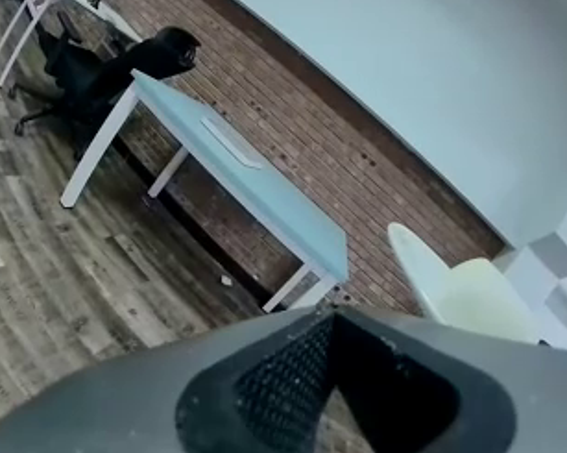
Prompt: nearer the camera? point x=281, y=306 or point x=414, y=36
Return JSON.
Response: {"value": "point x=414, y=36"}

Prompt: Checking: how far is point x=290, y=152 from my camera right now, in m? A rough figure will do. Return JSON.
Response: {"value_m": 1.8}

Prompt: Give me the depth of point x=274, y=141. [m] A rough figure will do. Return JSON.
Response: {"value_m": 1.8}

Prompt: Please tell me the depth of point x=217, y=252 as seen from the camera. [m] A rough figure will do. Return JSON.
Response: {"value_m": 2.0}

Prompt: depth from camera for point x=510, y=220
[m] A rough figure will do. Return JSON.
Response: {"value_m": 1.5}

